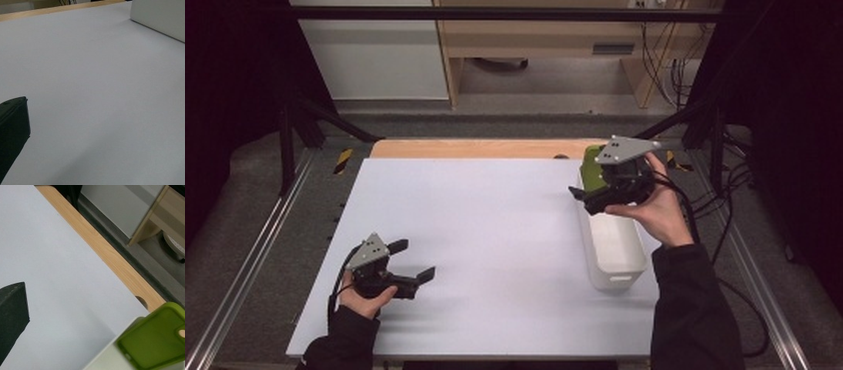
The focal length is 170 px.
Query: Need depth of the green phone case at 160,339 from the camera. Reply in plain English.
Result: Looks like 251 millimeters.
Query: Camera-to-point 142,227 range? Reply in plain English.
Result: It's roughly 1484 millimeters from the lens.
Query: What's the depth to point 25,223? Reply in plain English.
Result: Approximately 440 millimeters.
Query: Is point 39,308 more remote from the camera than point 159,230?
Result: No
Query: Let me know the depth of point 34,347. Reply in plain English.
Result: 271 millimeters from the camera.
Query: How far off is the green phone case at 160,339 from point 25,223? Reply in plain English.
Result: Roughly 413 millimeters.
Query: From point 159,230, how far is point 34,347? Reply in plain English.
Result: The distance is about 2008 millimeters.
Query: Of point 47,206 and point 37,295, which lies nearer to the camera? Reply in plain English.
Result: It looks like point 37,295 is nearer.
